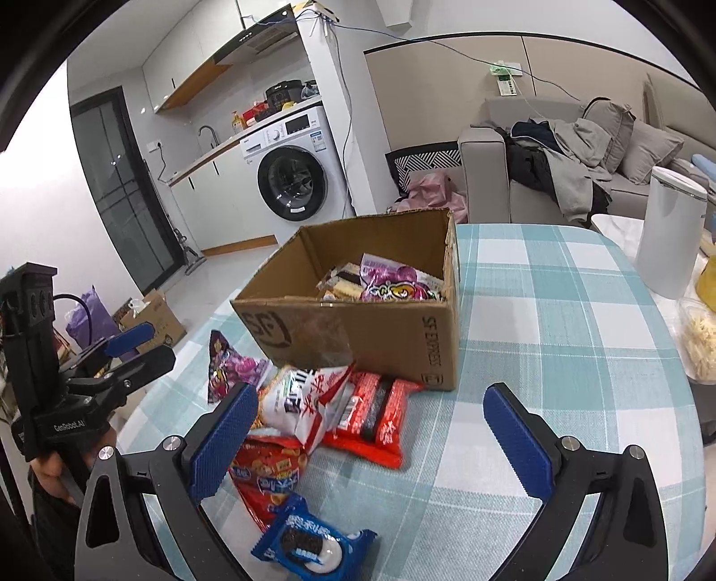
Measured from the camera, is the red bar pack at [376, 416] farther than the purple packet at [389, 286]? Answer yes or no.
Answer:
no
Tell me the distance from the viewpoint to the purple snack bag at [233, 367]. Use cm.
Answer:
It's roughly 25 centimeters from the lens.
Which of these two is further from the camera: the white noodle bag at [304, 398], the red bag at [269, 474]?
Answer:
The white noodle bag, it's more distant.
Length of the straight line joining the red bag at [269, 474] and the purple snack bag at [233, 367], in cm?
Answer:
approx 12 centimeters
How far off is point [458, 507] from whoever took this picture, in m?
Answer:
Approximately 0.15 meters.
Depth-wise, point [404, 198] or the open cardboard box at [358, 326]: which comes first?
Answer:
The open cardboard box at [358, 326] is closer.
